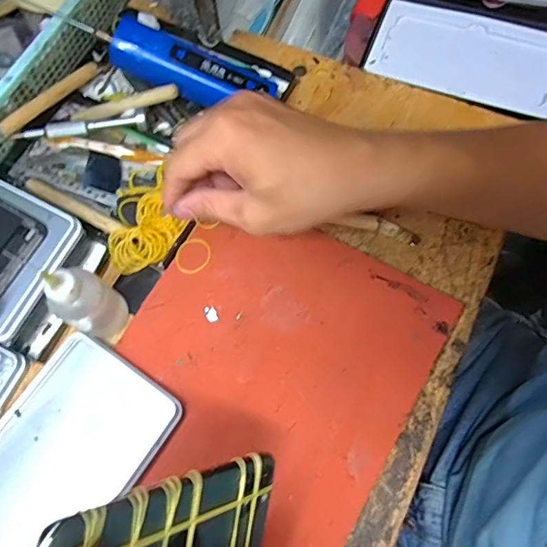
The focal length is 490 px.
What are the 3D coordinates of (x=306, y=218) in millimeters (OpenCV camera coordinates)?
(19, -32, 277)

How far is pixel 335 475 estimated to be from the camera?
32.3 cm

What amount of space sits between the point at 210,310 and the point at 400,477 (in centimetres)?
17.4

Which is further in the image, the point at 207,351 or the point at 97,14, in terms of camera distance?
the point at 97,14

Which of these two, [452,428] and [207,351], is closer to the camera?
[207,351]

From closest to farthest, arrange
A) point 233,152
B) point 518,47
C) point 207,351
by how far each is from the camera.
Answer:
point 233,152 < point 207,351 < point 518,47

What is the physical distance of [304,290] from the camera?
1.192ft

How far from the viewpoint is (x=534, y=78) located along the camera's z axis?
1.416 ft

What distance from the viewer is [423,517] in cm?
42.7

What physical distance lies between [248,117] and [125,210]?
0.518 feet

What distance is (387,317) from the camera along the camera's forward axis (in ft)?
1.169

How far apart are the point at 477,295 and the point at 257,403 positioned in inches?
7.06

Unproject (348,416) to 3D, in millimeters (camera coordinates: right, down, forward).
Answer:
(51, 98, 336)

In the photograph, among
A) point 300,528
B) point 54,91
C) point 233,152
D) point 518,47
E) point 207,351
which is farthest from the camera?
point 518,47

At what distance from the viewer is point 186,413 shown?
33.6cm

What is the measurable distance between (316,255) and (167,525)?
8.42 inches

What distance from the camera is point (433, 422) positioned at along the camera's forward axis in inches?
13.29

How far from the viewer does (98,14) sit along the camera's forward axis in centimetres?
41.4

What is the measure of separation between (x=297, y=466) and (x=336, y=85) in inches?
12.29

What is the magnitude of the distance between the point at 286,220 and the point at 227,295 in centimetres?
10.9

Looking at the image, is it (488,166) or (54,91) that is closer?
(488,166)

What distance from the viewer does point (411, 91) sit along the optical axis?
42.1cm

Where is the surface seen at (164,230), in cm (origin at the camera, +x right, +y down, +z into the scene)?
(-8.5, -3.4, 37.5)
